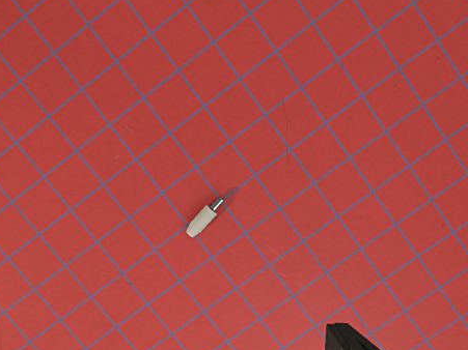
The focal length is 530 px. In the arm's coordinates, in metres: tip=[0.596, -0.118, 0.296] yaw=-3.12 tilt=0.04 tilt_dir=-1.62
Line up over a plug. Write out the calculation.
Plug: pixel (204, 217)
Going straight down, the gripper lands at: (168, 202)
Error right in the image ≈ 0.026 m
Error up in the image ≈ -0.011 m
Image right, in the arm's axes = (cos(yaw), sin(yaw)) = (cos(-3.12), sin(-3.12)) = (-1.000, -0.022)
Image up, in the arm's axes = (-sin(yaw), cos(yaw)) = (0.022, -1.000)
Move = error right × image right + error up × image up = 0.026 × (-1.000, -0.022) + (-0.011) × (0.022, -1.000) = (-0.026, 0.010) m
New position = tip + move = (0.596, -0.118) + (-0.026, 0.010) = (0.570, -0.108) m
Length of the move = √((-0.026)² + 0.010²) = 0.028 m
Lined up before moving (within 0.02 m)? 0.028 ≥ 0.02, so no
